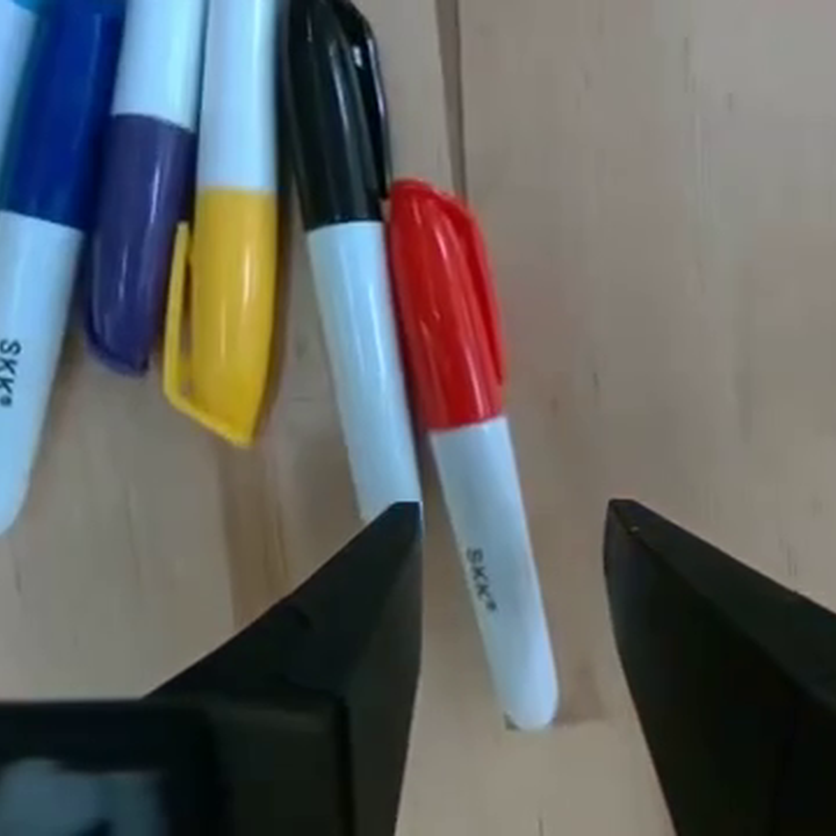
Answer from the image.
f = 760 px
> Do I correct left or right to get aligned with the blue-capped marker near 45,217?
I'd say left.
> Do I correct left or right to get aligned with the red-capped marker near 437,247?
I'd say left.
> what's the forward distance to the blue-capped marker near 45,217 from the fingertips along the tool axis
Approx. 2.0 cm.
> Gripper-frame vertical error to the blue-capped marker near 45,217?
Move 4.4 cm up.
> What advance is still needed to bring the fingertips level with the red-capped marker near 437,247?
Around 2.1 cm to go.
